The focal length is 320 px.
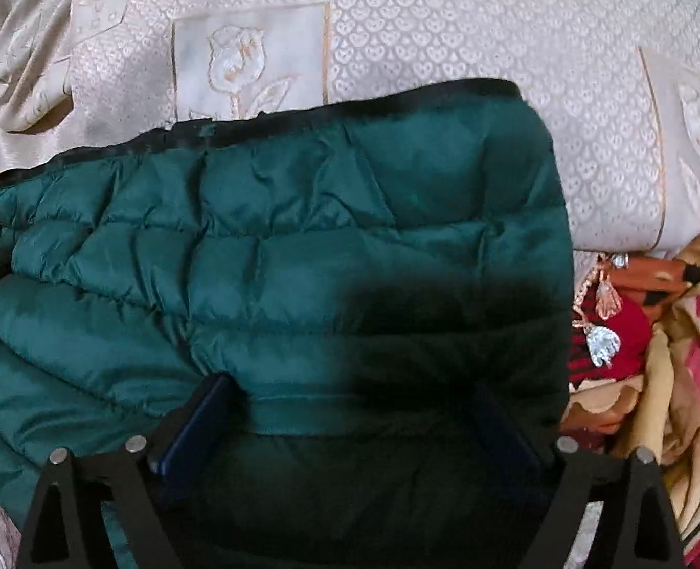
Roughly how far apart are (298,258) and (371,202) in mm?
34

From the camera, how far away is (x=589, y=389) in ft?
0.43

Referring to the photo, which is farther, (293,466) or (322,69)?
(322,69)

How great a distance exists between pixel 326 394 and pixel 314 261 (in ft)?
0.15

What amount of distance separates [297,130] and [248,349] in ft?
0.31

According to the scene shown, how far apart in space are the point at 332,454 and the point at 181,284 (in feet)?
0.29

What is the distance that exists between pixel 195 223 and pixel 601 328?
224 mm

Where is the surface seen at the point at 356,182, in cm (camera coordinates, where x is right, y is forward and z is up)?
(0.2, 11.4, 3.8)

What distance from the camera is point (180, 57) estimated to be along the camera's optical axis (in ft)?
0.53

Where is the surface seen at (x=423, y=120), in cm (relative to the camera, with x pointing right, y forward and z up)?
(2.7, 10.3, 6.1)

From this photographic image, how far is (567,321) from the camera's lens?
9.8 centimetres

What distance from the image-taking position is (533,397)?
0.321ft

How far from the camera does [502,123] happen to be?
0.10 metres

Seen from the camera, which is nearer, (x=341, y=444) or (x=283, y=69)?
(x=341, y=444)

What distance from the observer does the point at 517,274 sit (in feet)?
0.32

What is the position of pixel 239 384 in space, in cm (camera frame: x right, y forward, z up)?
(-4.2, 10.9, -3.8)

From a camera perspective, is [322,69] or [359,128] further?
[322,69]

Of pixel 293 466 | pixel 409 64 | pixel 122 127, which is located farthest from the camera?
pixel 122 127

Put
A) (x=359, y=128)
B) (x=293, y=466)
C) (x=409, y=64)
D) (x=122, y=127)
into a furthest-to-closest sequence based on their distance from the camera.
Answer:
(x=122, y=127), (x=409, y=64), (x=359, y=128), (x=293, y=466)

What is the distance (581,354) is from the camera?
0.14 m

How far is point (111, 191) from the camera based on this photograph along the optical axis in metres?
0.13

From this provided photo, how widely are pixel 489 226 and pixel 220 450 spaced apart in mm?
125

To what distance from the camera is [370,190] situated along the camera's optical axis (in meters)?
0.11
